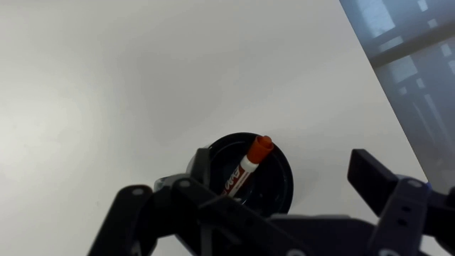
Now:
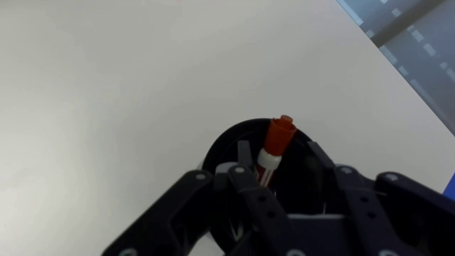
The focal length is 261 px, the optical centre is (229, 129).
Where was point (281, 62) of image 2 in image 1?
[286, 76]
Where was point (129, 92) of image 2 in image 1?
[154, 81]
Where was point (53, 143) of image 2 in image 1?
[90, 113]
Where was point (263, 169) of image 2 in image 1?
[243, 170]
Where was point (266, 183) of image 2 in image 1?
[243, 180]
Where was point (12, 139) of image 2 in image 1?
[61, 105]
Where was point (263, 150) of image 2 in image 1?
[245, 156]
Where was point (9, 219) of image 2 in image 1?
[53, 164]
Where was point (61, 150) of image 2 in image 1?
[96, 120]
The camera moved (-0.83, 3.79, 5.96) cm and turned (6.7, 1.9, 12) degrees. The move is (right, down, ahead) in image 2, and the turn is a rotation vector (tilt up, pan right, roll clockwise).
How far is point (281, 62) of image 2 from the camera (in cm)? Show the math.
Same point in image 1: (286, 76)
Lens distortion: small
Without the rotation = (286, 76) rotated by (-6.7, -1.9, -12) degrees = (267, 98)
Parallax in y = 98 - 62 = 36 px
Pixels from centre = 98 - 129 = -31 px
Depth = (focal length · move down - pixels from centre · move ahead) / parallax = (261 · 3.79 - (-31) · 5.96) / 36 = (989.19 - (-184.76)) / 36 = 1173.95 / 36 = 32.6 cm
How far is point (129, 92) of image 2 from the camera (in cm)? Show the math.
Same point in image 1: (154, 81)
Lens distortion: small
Without the rotation = (154, 81) rotated by (-6.7, -1.9, -12) degrees = (140, 129)
Parallax in y = 129 - 92 = 37 px
Pixels from centre = 129 - 129 = 0 px
Depth = (focal length · move down - pixels from centre · move ahead) / parallax = (261 · 3.79 - 0 · 5.96) / 37 = (989.19 - 0) / 37 = 989.19 / 37 = 26.7 cm
